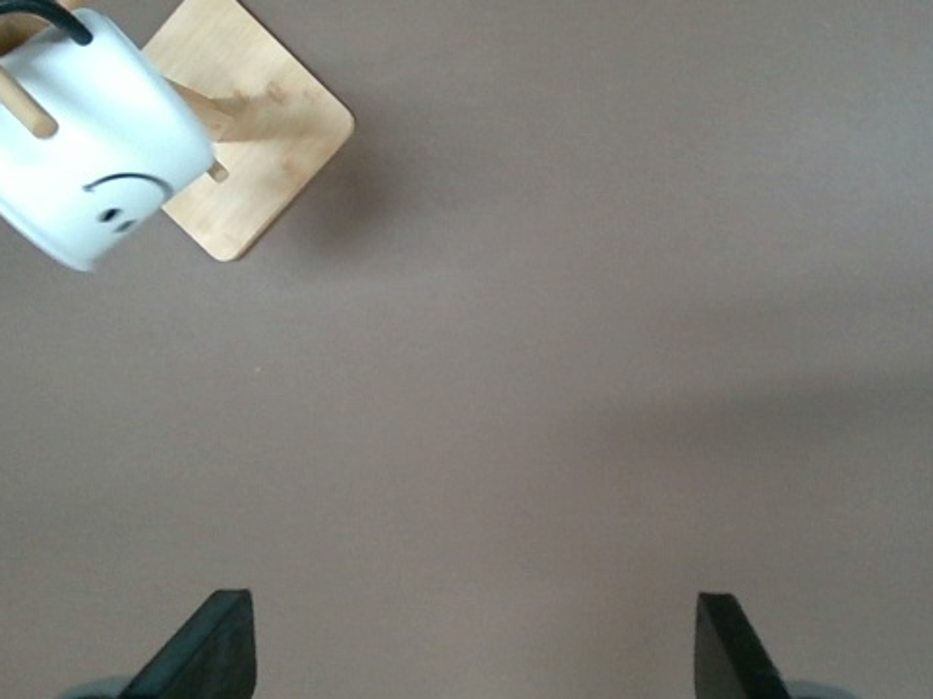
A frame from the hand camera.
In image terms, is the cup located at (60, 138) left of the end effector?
Yes.
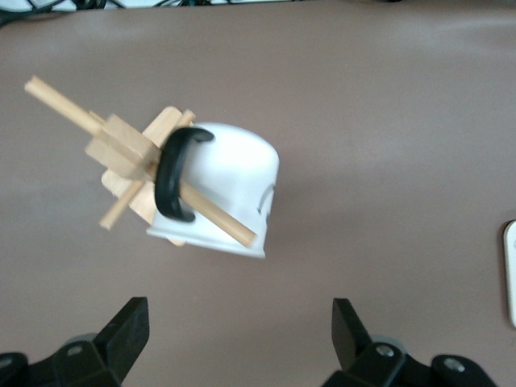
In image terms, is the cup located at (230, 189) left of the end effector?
Yes.
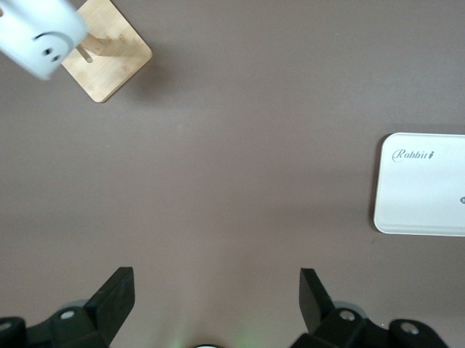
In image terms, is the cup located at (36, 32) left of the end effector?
Yes.
